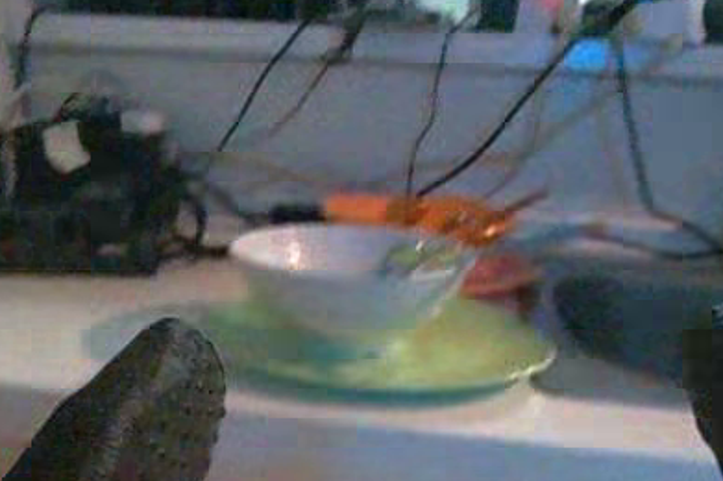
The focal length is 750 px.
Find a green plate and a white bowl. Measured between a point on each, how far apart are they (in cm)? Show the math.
Green plate: at (474, 346), depth ≈ 51.2 cm
White bowl: at (355, 313), depth ≈ 45.4 cm
Difference in the image plane ≈ 8.1 cm
Depth difference = 51.2 - 45.4 = 5.8 cm
Total distance = √(difference in the image plane² + depth difference²) = √(8.1² + 5.8²) = 10.0 cm
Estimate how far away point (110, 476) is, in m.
0.068
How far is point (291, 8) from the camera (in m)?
0.923
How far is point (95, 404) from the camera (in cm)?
7.8
